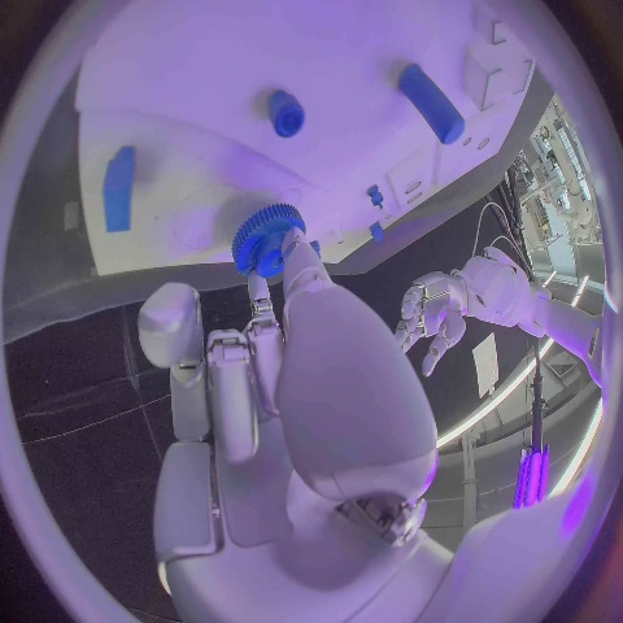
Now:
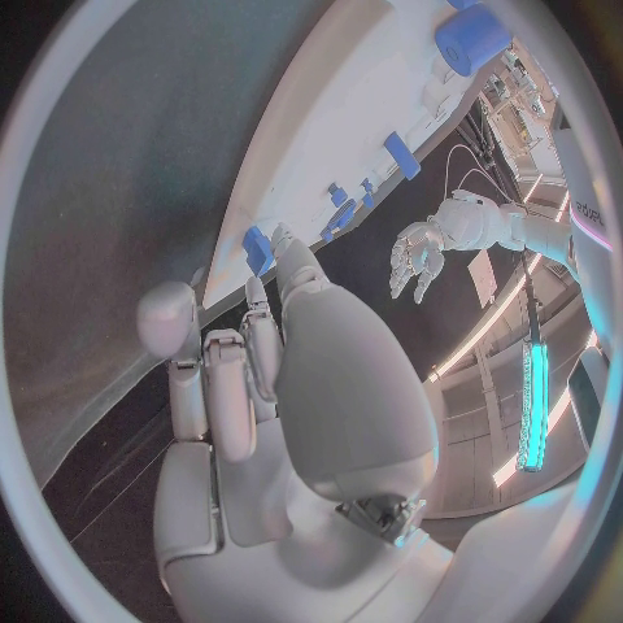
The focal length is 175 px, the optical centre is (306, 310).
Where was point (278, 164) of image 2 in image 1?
moved
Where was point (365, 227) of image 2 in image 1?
[372, 279]
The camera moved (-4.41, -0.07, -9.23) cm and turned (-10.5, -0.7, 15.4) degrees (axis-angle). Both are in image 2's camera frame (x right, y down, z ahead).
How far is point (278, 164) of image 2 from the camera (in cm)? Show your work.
Match in image 1: it moved, so can't triangulate
Depth by eye ≈ 6.8 cm
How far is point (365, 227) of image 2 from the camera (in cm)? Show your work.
Match in image 1: (372, 279)
Lens distortion: too large to triangulate
Depth by eye ≈ 95.8 cm
